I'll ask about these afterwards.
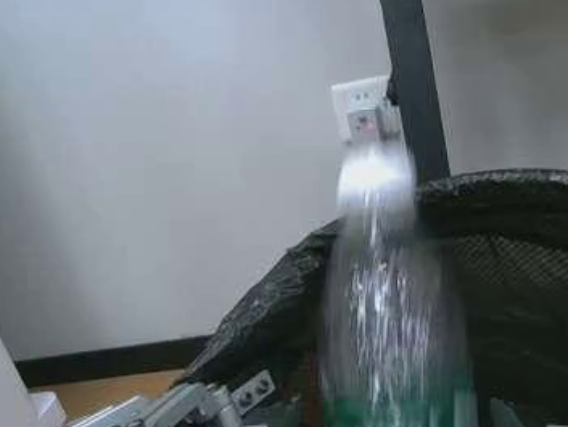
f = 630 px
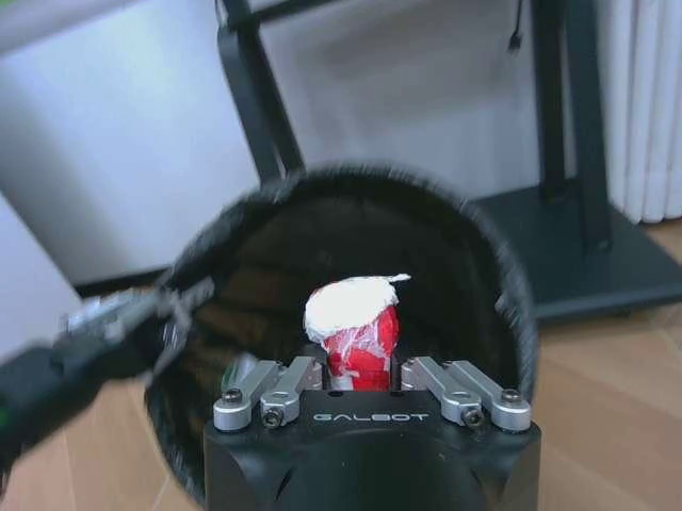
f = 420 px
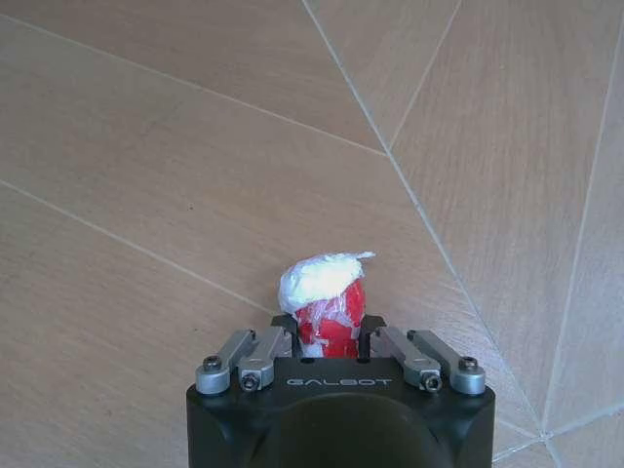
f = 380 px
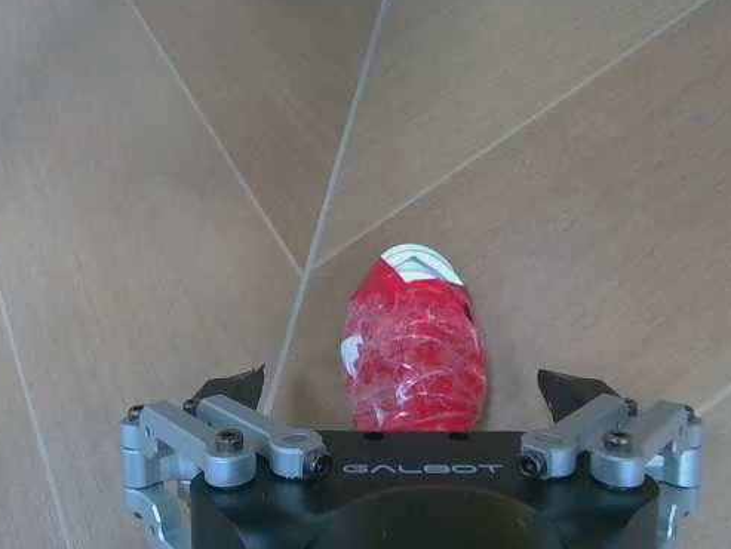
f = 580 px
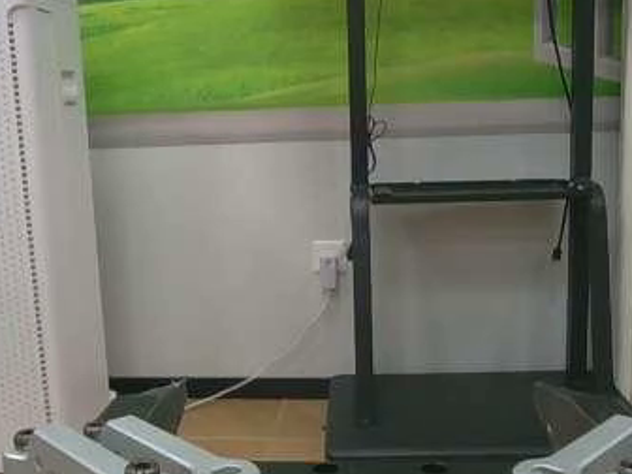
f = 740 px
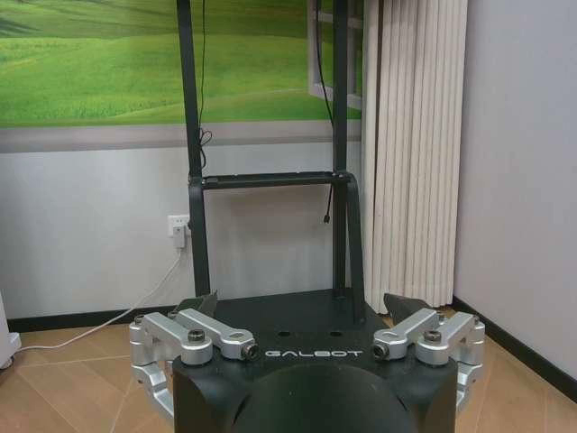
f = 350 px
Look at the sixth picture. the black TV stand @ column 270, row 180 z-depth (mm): 1104
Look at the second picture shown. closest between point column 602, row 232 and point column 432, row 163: point column 602, row 232
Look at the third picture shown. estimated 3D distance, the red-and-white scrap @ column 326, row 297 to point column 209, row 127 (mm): 182
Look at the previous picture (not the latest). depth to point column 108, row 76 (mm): 1900
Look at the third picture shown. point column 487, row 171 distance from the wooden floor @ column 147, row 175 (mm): 249
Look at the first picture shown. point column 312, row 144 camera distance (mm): 949
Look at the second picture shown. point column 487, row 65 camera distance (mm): 870
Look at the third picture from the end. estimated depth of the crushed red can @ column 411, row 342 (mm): 207
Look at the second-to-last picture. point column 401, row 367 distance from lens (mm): 1973
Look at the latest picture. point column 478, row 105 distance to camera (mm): 1254
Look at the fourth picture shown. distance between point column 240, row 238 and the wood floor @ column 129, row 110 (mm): 128
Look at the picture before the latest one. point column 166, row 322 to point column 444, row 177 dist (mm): 841
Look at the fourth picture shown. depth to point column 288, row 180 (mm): 295
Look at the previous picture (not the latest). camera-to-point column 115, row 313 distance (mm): 2023
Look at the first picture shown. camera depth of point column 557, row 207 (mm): 255
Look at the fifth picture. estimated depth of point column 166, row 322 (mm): 2016
